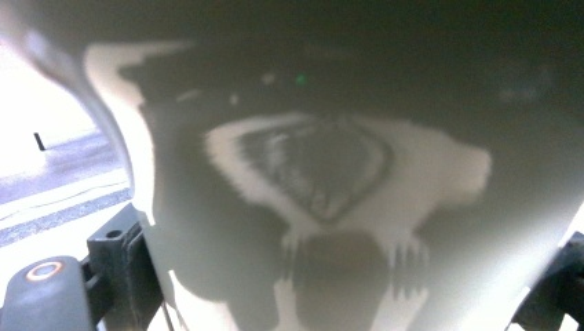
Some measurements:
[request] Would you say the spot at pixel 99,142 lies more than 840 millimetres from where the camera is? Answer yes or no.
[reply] Yes.
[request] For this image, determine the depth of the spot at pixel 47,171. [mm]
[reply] 1559 millimetres.
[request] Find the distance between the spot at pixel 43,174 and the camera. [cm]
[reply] 153 centimetres.
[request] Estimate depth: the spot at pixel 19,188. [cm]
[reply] 143 centimetres.
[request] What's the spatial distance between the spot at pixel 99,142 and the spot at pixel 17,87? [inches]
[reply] 33 inches.
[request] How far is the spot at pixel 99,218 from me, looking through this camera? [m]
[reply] 0.29 metres.
